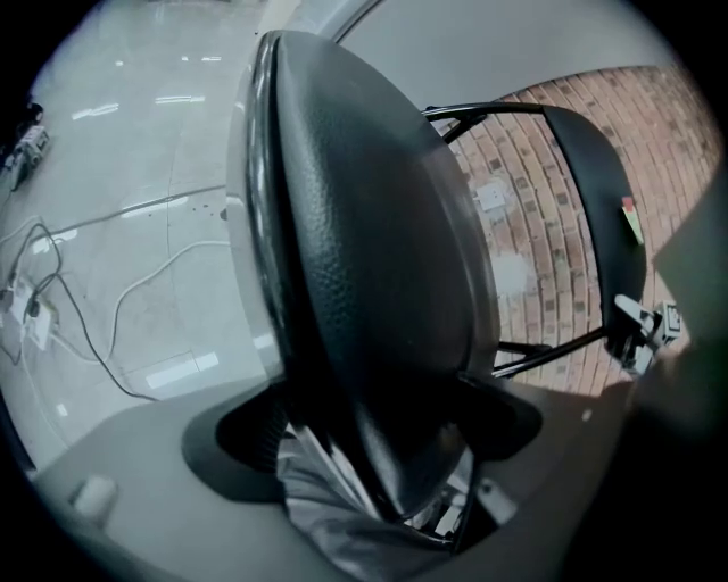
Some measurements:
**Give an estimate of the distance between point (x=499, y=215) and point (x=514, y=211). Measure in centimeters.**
roughly 5.4 centimeters

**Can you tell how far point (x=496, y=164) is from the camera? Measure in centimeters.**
roughly 43.7 centimeters

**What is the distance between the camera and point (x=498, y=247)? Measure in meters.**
roughly 0.523 meters

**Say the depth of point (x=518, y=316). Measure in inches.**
roughly 20.4 inches

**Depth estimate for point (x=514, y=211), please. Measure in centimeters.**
roughly 45.0 centimeters

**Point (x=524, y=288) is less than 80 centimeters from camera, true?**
yes

